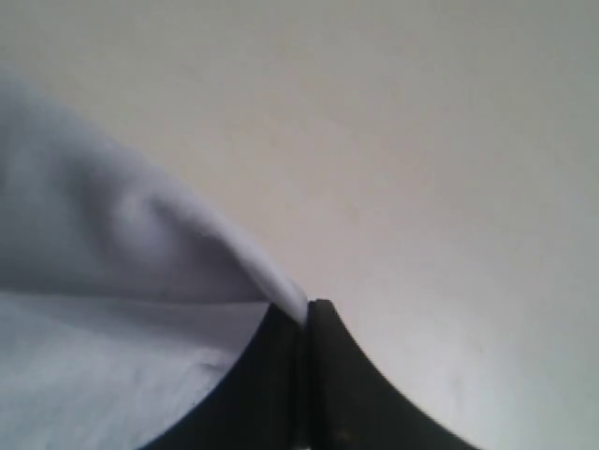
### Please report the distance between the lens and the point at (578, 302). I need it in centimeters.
It's roughly 33.1 cm from the lens.

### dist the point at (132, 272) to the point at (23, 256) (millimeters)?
I get 37 mm.

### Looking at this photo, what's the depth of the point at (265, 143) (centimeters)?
Depth: 20.8 cm.

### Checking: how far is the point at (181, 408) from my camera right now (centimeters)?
It's roughly 18.7 cm from the lens.

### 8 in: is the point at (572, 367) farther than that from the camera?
yes

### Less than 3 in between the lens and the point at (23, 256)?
no

